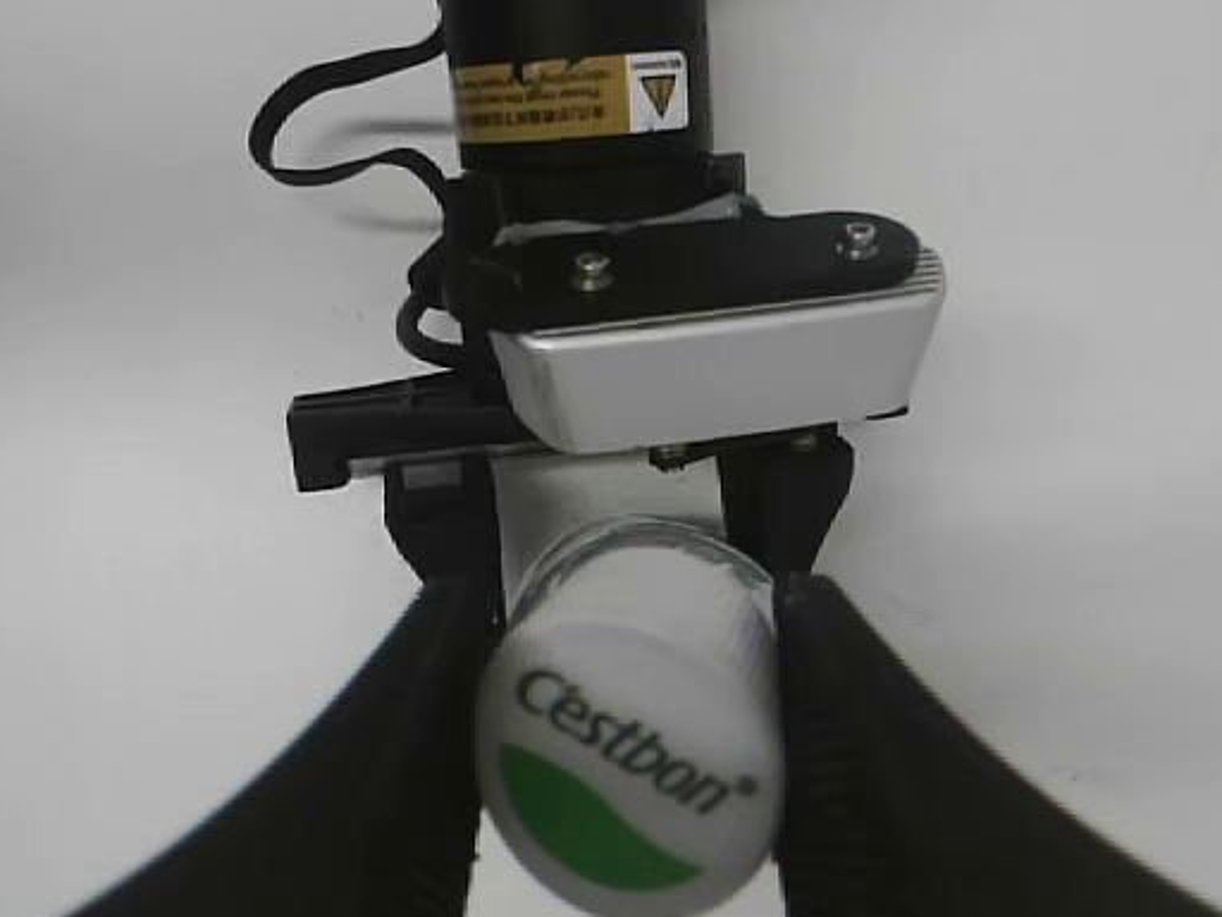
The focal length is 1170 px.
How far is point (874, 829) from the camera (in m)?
0.078
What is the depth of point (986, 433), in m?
0.330
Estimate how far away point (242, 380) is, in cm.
32.1
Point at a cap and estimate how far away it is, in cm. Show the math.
Location: (631, 758)
Edges: (475, 730), (775, 714)
Size in the image = √((775 − 475)² + (730 − 714)²) = 300 px
Physical size ≈ 2.7 cm
Depth = focal length × physical size ÷ size in the image = 1170 × 2.7 ÷ 300 = 10.5 cm
